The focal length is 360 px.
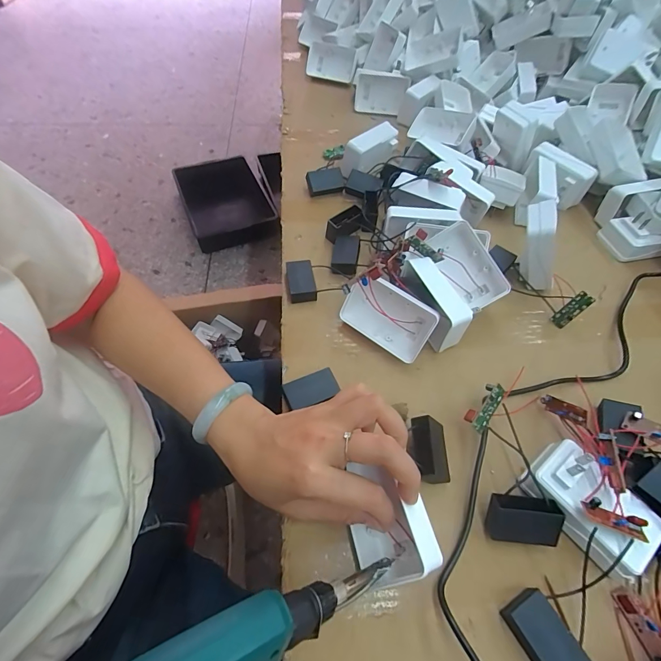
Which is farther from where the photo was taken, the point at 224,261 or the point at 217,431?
the point at 224,261

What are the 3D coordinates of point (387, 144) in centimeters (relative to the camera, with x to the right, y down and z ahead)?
(8.0, -26.1, 51.1)

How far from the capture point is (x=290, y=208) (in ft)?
1.621

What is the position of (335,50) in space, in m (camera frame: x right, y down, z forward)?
(0.009, -0.516, 0.672)

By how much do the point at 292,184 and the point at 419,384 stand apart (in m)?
0.342

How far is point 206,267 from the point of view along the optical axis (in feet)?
4.702

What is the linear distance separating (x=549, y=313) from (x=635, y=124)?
14.31 inches

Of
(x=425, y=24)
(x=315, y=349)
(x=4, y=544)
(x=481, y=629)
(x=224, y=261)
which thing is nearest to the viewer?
(x=4, y=544)

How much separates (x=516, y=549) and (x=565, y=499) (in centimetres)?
5.3

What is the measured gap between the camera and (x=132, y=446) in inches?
13.34

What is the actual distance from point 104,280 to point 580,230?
579mm

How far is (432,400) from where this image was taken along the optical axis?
0.342 metres

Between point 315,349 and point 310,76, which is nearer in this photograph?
point 315,349

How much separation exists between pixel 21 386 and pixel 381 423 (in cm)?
21.0

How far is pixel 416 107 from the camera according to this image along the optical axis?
0.601 m

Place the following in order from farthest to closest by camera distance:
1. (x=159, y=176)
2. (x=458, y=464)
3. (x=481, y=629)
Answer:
(x=159, y=176), (x=458, y=464), (x=481, y=629)

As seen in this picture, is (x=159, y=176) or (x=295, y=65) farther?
(x=159, y=176)

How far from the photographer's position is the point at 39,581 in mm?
241

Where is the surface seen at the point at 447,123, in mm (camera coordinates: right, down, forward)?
(180, -316, 557)

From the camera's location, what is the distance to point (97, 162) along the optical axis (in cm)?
181.5

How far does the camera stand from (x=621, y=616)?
0.258m

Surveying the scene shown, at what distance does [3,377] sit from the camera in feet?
0.617

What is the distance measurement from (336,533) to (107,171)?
208.6 centimetres
